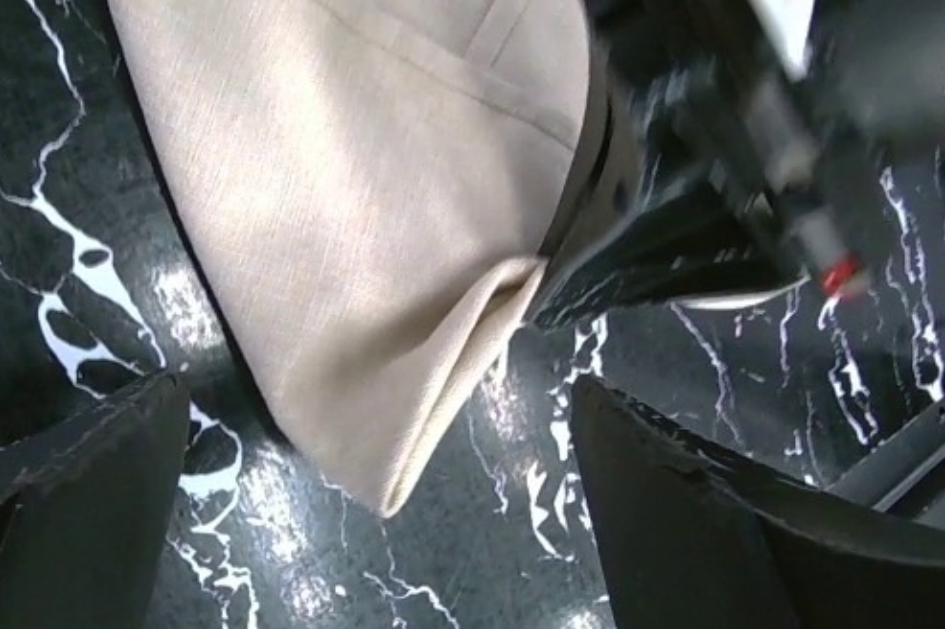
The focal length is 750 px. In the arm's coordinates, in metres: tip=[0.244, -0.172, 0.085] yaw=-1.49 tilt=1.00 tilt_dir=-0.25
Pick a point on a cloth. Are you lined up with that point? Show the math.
Cloth: at (359, 58)
Spot straight below the gripper: (279, 376)
Error right in the picture ≈ 0.024 m
Error up in the picture ≈ 0.093 m
Picture right, in the arm's axes = (cos(yaw), sin(yaw)) = (cos(-1.49), sin(-1.49)) = (0.081, -0.997)
Picture up, in the arm's axes = (-sin(yaw), cos(yaw)) = (0.997, 0.081)
Move = error right × picture right + error up × picture up = 0.024 × (0.081, -0.997) + 0.093 × (0.997, 0.081) = (0.095, -0.016) m
New position = tip + move = (0.244, -0.172) + (0.095, -0.016) = (0.339, -0.188) m
Distance to move = √(0.095² + (-0.016)²) = 0.096 m
Lined up (within 0.02 m)? 0.096 ≥ 0.02, so no
